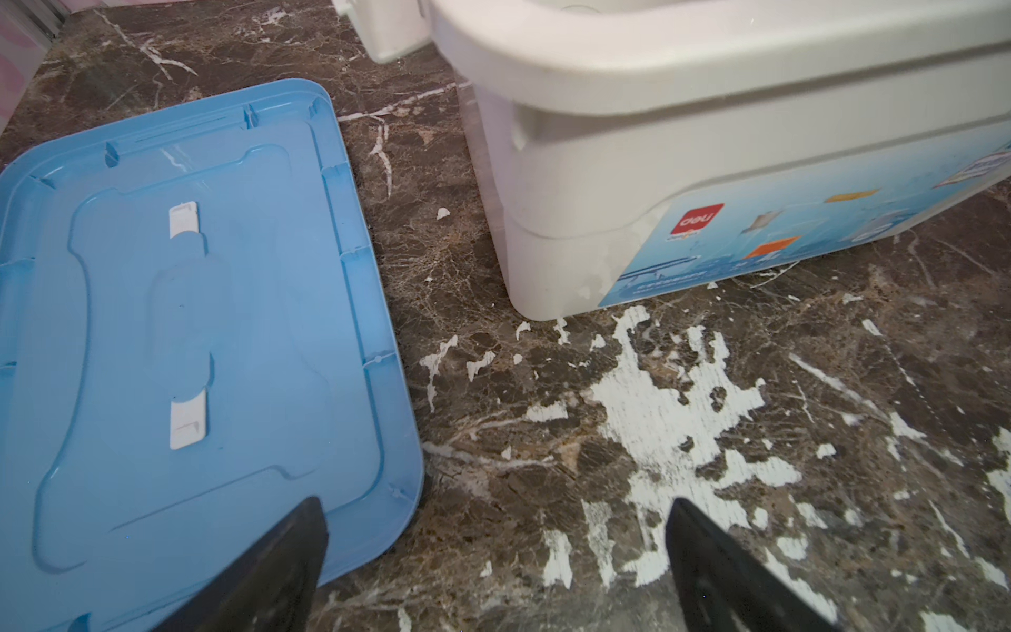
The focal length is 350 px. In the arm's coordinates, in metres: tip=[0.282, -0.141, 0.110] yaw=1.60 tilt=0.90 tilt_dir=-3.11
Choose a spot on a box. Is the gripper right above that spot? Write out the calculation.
Box: pixel (602, 164)
Going straight down, the gripper lands at: (490, 506)
Error right in the image: about 0.031 m
Error up in the image: about 0.081 m
Image right, in the arm's axes = (cos(yaw), sin(yaw)) = (cos(1.60), sin(1.60)) = (-0.029, 1.000)
Image up, in the arm's axes = (-sin(yaw), cos(yaw)) = (-1.000, -0.029)
Move = error right * image right + error up * image up = 0.031 * (-0.029, 1.000) + 0.081 * (-1.000, -0.029) = (-0.082, 0.029) m
New position = tip + move = (0.282, -0.141) + (-0.082, 0.029) = (0.200, -0.112) m
Distance to move = sqrt((-0.082)^2 + 0.029^2) = 0.087 m
Lined up (within 0.02 m)? 0.087 >= 0.02, so no
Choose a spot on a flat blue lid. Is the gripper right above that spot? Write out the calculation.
Flat blue lid: pixel (164, 328)
Going straight down, the gripper lands at: (490, 506)
Error right in the image: about -0.205 m
Error up in the image: about 0.096 m
Image right, in the arm's axes = (cos(yaw), sin(yaw)) = (cos(1.60), sin(1.60)) = (-0.029, 1.000)
Image up, in the arm's axes = (-sin(yaw), cos(yaw)) = (-1.000, -0.029)
Move = error right * image right + error up * image up = -0.205 * (-0.029, 1.000) + 0.096 * (-1.000, -0.029) = (-0.090, -0.208) m
New position = tip + move = (0.282, -0.141) + (-0.090, -0.208) = (0.192, -0.349) m
Distance to move = sqrt((-0.090)^2 + (-0.208)^2) = 0.227 m
Lined up (within 0.02 m)? 0.227 >= 0.02, so no
